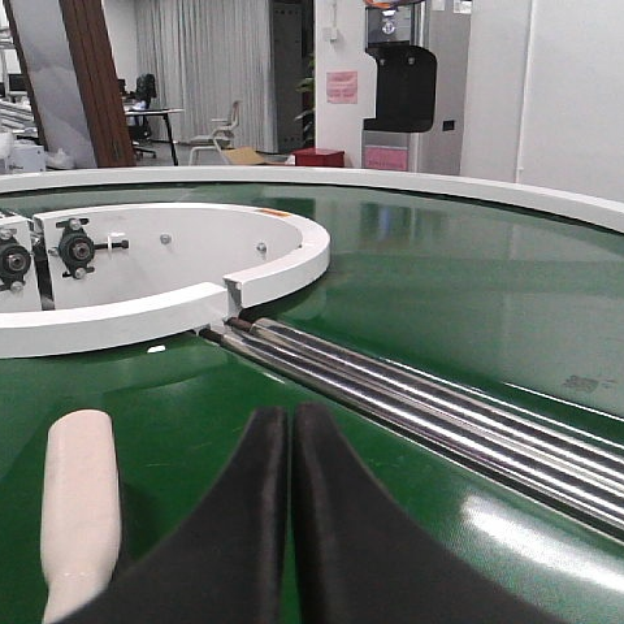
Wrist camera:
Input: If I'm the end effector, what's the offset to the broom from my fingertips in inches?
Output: Left 4 inches, down 6 inches, forward 6 inches
